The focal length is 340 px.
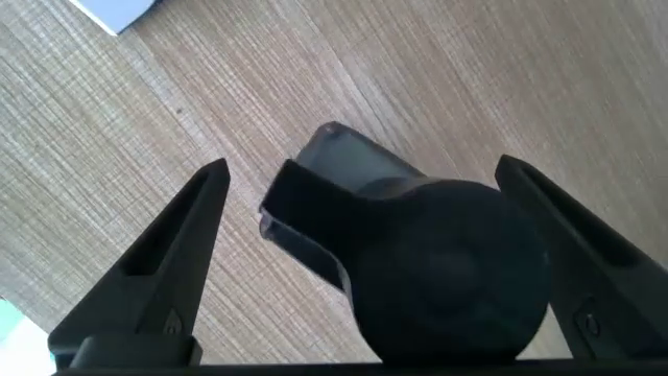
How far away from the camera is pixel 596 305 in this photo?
0.075 m

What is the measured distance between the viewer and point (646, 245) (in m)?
0.220

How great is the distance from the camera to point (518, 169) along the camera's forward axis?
0.108 metres
